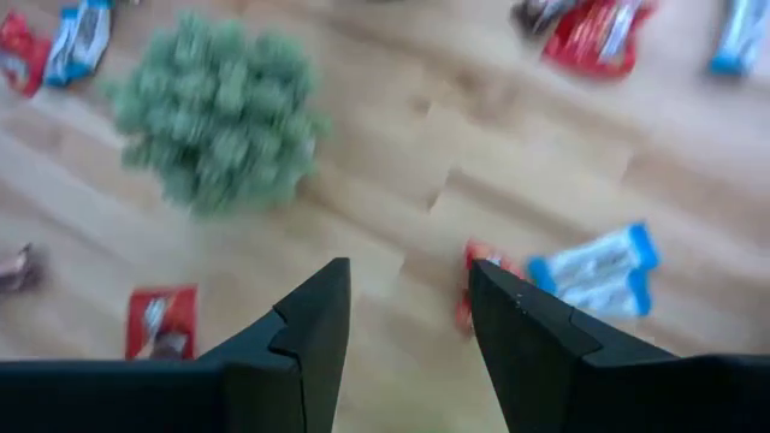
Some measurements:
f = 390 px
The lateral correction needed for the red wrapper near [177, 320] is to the left.
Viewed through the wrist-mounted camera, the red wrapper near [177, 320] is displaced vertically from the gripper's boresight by 6.2 inches down.
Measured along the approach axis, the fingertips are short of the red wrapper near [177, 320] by 7.7 inches.
